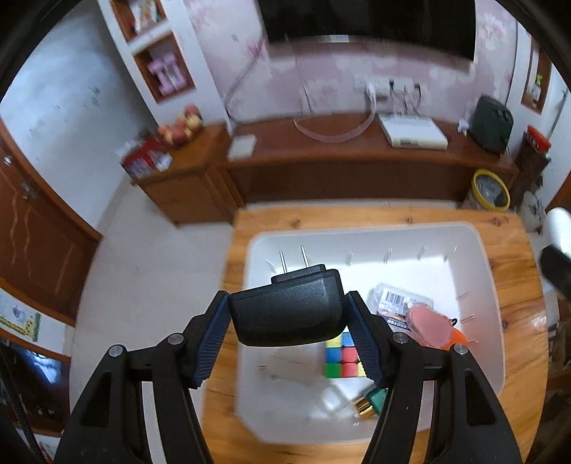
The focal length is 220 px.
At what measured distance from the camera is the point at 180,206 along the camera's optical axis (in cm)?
110.7

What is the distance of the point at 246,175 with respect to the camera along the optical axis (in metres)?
1.058

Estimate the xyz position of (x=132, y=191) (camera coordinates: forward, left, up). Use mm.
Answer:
(1703, 1486, 454)

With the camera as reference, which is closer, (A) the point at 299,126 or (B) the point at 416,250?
(B) the point at 416,250

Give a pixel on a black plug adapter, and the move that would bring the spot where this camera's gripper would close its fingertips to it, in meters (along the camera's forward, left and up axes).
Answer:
[289,314], offset (-0.030, -0.002, -0.001)

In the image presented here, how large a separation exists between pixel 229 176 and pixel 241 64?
615mm

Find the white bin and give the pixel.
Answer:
(478,286)

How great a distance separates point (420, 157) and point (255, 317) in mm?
1015

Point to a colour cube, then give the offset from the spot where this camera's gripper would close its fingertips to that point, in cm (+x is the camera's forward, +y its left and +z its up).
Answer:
(343,353), offset (7.7, -6.1, -8.9)

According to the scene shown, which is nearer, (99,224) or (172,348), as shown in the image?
(172,348)

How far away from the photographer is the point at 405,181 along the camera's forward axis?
3.136 feet

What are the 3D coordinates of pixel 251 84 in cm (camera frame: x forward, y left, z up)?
(94.6, 18.9, 82.1)

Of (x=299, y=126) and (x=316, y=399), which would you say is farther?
(x=299, y=126)

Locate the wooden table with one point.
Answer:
(518, 321)

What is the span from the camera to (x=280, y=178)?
1.059m

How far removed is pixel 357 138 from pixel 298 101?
0.405 m

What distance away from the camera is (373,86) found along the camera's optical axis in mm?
866

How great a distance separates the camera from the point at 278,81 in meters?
0.931

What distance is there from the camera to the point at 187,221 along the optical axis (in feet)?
4.090

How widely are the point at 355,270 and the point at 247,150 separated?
89.1cm

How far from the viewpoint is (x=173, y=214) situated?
3.901 feet
